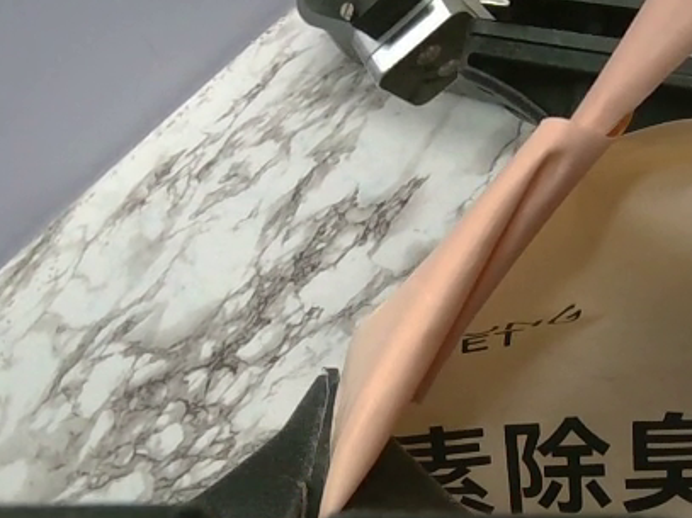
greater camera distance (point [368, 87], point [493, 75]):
point [368, 87]
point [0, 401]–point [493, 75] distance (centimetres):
53.1
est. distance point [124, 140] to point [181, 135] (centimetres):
7.5
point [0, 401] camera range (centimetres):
56.9
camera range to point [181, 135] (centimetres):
68.0
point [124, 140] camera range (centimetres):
71.5
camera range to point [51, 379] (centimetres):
55.4
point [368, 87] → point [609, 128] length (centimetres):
50.4
